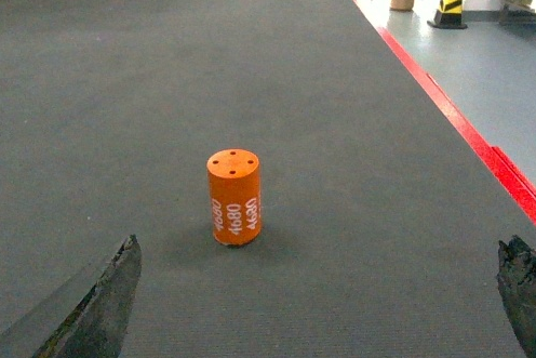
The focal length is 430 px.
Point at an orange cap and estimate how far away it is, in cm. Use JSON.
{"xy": [233, 198], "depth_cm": 36.7}
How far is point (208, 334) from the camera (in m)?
0.316
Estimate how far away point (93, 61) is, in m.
0.845
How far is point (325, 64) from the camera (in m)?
0.841
